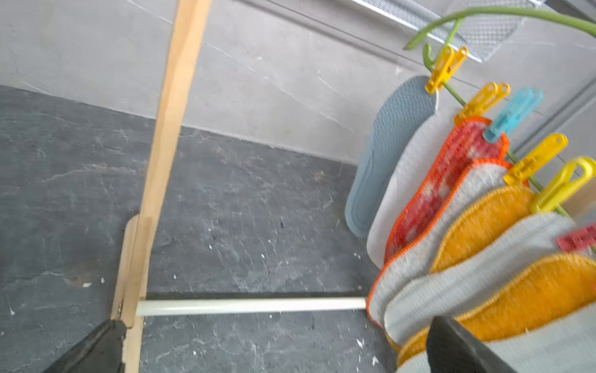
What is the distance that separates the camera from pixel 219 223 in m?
0.433

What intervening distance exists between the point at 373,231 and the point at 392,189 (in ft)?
0.215

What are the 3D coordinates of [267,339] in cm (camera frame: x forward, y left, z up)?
(36.4, 3.6, -16.1)

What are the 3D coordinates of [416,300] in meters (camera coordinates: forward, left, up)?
(0.374, -0.132, -0.119)

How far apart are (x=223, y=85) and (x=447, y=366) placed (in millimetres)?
503

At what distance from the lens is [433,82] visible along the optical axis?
1.238 feet

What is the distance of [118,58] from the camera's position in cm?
44.1

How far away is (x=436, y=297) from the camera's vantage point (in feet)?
1.175

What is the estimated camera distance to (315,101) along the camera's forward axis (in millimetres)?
584

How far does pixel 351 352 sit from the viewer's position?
1.321 ft

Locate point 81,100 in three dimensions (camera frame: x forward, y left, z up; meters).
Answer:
(0.465, 0.344, 0.127)

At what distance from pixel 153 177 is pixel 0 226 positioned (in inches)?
10.27

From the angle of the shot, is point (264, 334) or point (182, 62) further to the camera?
point (264, 334)

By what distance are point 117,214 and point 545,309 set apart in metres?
0.445

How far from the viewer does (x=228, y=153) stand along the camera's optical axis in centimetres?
53.0

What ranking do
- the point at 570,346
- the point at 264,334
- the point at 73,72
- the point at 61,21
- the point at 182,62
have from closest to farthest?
the point at 182,62
the point at 570,346
the point at 264,334
the point at 61,21
the point at 73,72

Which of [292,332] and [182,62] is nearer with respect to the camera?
[182,62]

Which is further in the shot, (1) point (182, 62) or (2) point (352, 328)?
(2) point (352, 328)

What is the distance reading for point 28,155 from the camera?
364 mm

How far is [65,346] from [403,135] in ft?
1.384

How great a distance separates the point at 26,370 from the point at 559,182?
468 mm

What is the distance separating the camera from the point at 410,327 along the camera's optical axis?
381mm

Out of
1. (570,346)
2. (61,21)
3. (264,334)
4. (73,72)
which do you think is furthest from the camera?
(73,72)
